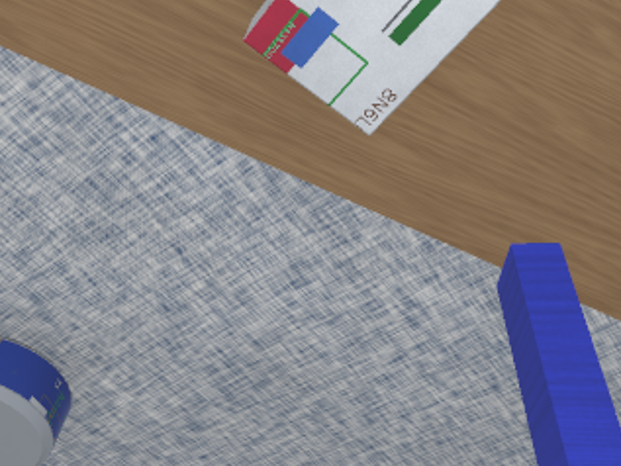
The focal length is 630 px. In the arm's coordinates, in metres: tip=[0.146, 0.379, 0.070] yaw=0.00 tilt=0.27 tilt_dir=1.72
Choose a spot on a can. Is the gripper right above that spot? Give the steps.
Can: at (0, 412)
Going straight down, the gripper lands at: (286, 71)
Error right in the image ≈ -0.151 m
Error up in the image ≈ -0.180 m
Image right, in the arm's axes = (cos(yaw), sin(yaw)) = (cos(0.00), sin(0.00)) = (1.000, 0.000)
Image up, in the arm's axes = (-sin(yaw), cos(yaw)) = (0.000, 1.000)
Move = error right × image right + error up × image up = -0.151 × (1.000, 0.000) + (-0.180) × (0.000, 1.000) = (-0.151, -0.180) m
Goal = tip + move = (0.146, 0.379) + (-0.151, -0.180) = (-0.005, 0.199) m
Distance to move = √((-0.151)² + (-0.180)²) = 0.235 m
Lined up (within 0.02 m)? 0.235 ≥ 0.02, so no
